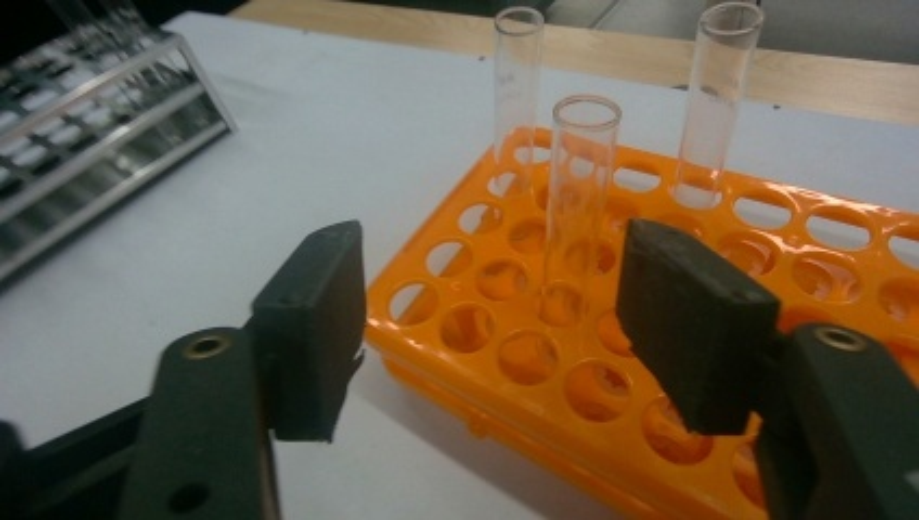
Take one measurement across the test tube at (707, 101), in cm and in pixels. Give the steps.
True size ≈ 1.5 cm
Opposite edges: (687, 96), (737, 109)
Size in the image = √((737 − 687)² + (109 − 96)²) = 52 px
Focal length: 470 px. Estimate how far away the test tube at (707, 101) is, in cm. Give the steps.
Depth = focal length × true size ÷ size in the image = 470 × 1.5 ÷ 52 = 13.6 cm
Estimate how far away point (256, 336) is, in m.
0.073
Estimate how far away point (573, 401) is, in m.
0.135
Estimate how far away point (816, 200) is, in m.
0.163
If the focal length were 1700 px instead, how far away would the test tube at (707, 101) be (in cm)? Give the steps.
Depth = focal length × true size ÷ size in the image = 1700 × 1.5 ÷ 52 = 49.0 cm
